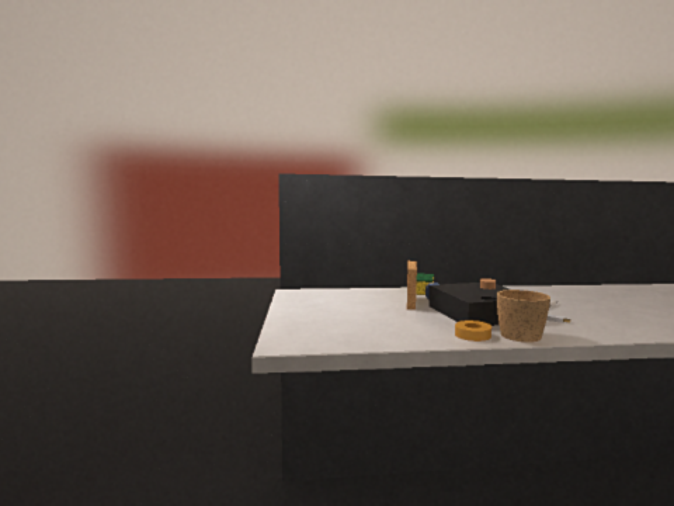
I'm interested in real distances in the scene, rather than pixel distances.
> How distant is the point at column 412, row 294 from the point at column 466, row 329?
22 centimetres
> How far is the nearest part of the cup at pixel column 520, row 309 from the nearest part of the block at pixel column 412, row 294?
21 centimetres
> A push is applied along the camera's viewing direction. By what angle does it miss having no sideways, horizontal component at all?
82°
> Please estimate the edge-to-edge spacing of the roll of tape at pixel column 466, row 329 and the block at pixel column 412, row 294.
17 centimetres
